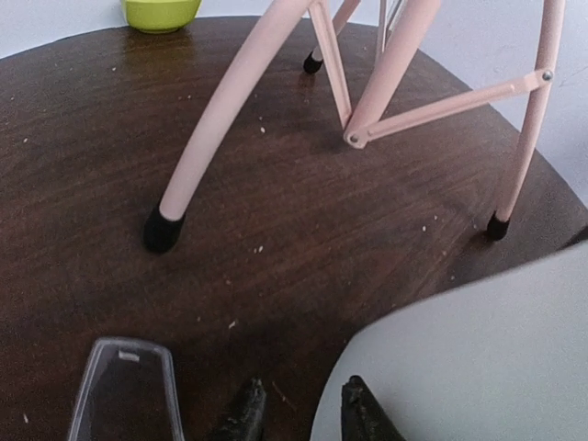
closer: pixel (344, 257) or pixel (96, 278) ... Pixel (96, 278)
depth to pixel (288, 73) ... 31.8 cm
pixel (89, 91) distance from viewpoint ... 22.0 cm
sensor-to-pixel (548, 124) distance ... 46.7 cm
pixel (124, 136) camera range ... 20.0 cm
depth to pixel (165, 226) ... 14.5 cm
